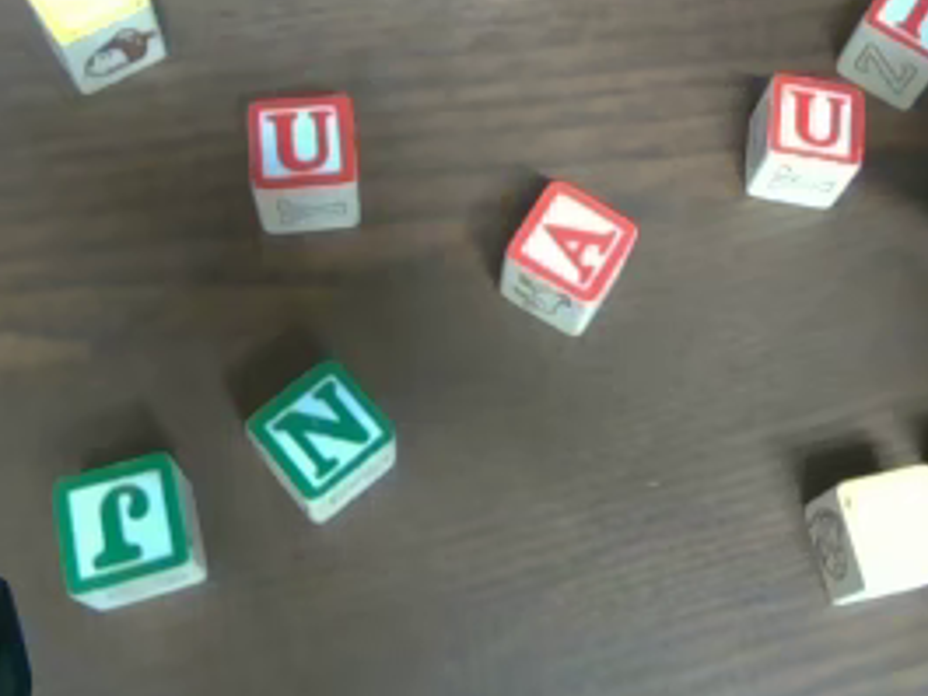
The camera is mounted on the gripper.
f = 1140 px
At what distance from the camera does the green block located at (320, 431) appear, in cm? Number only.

30.0

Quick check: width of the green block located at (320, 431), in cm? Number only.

3.0

